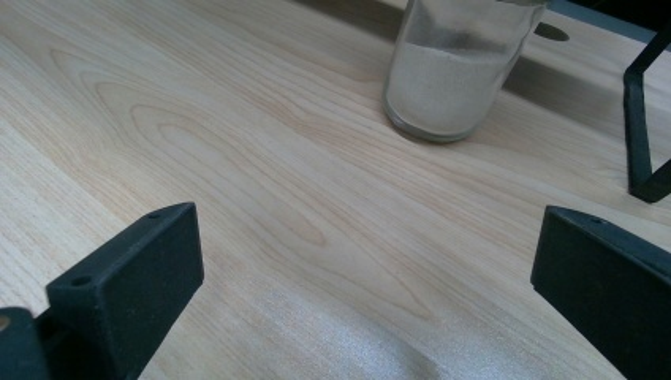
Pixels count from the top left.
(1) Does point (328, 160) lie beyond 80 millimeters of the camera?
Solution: Yes.
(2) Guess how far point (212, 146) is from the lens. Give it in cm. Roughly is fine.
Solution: 13 centimeters.
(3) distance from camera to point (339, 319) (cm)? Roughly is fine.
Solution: 9 centimeters.
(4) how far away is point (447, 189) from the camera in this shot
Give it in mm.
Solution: 131 millimeters.
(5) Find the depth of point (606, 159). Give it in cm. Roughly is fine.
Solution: 16 centimeters.
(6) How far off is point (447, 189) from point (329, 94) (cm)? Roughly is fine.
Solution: 7 centimeters.
